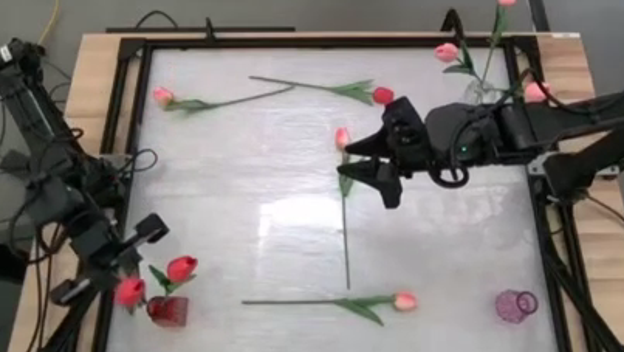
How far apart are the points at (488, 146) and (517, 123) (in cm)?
5.5
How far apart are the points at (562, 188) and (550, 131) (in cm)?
31.0
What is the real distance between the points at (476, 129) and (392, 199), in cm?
14.1
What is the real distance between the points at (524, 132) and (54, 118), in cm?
78.5
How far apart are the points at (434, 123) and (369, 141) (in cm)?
16.8
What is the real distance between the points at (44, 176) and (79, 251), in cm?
12.1
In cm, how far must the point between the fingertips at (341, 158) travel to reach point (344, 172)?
3.6
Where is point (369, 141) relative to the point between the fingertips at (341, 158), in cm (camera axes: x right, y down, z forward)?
4.3, -2.5, 0.9
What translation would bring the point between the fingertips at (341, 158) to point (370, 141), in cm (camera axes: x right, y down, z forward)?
4.5, -2.5, 0.9
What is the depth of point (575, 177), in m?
0.873
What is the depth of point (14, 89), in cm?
79.8
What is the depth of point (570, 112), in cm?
64.6
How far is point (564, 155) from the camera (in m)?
0.894
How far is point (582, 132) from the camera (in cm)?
65.0
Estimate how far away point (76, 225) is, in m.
0.739
